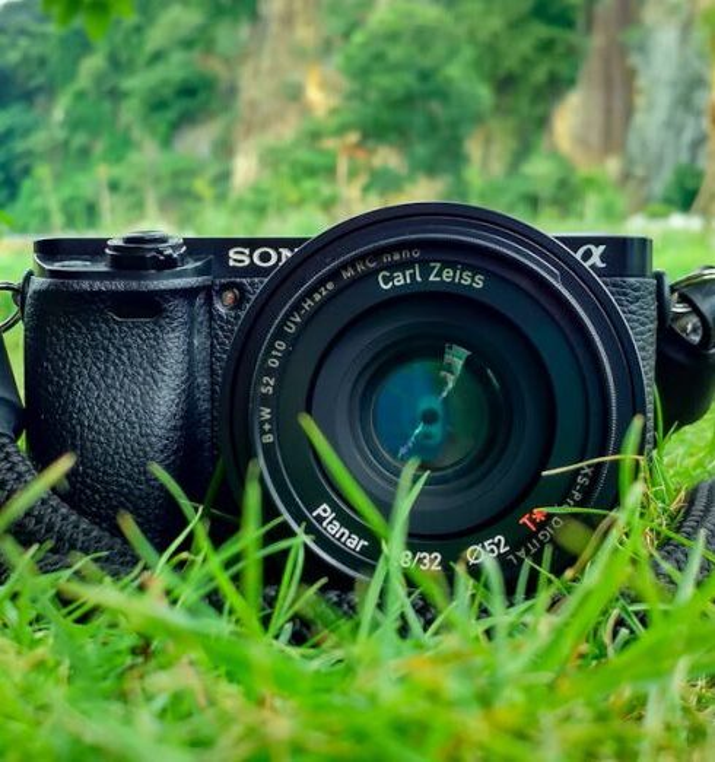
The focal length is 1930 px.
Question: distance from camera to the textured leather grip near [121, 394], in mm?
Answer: 339 mm

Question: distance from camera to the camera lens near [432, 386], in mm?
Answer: 335 mm

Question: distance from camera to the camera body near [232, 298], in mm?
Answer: 349 mm

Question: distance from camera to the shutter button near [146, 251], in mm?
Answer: 338 mm

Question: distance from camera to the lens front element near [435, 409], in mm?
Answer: 334 mm

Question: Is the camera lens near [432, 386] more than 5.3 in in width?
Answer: Nope

